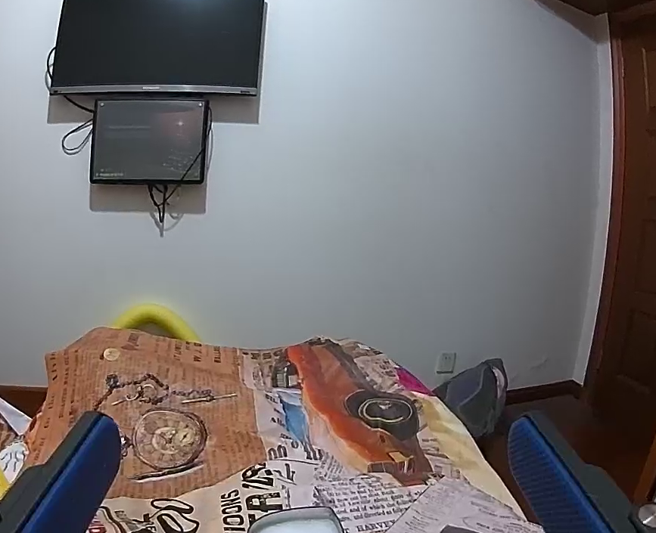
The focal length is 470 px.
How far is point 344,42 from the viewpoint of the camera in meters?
1.61

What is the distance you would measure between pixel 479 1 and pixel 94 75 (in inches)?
62.81

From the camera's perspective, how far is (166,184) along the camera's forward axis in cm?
152.3

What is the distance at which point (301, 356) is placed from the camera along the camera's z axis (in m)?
1.05

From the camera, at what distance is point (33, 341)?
1.46 meters

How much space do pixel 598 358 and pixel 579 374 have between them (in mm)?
174

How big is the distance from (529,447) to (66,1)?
1.77 metres

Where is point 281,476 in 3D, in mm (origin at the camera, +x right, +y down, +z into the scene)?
(-61, 283, 580)

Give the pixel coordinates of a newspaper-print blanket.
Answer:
[238,478]

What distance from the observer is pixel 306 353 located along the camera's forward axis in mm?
1056

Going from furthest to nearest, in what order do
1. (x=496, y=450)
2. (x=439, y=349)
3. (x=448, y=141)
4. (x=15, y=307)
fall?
(x=439, y=349) > (x=448, y=141) > (x=496, y=450) > (x=15, y=307)

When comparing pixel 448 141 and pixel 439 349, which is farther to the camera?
pixel 439 349

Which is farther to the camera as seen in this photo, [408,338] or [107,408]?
[408,338]

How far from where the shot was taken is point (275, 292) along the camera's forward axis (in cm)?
169.9

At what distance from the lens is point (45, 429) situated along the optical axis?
0.67m

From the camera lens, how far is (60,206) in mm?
1425

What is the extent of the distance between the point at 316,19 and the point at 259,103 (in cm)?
40.4

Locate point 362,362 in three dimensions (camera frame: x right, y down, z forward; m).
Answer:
(0.076, 0.213, 1.020)
